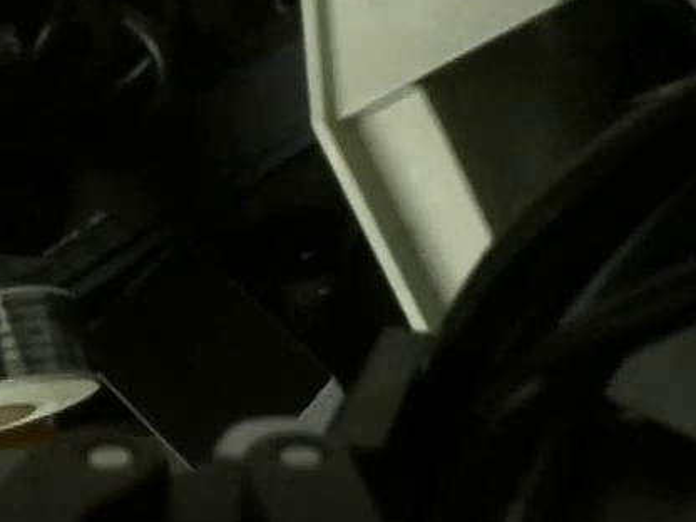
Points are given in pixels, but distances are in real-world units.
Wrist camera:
Pixel (275,494) and pixel (86,276) sit about 23.8 cm from each other.
From where the picture was taken, pixel (265,496) is about 11.5 cm away.
The camera sees pixel (275,494) at a depth of 11.6 cm.
In terms of distance to the camera, between pixel (221,420) and pixel (365,71) the larger belongs to pixel (221,420).
The Euclidean distance from pixel (265,496) to pixel (186,450) measures 22.5 cm.
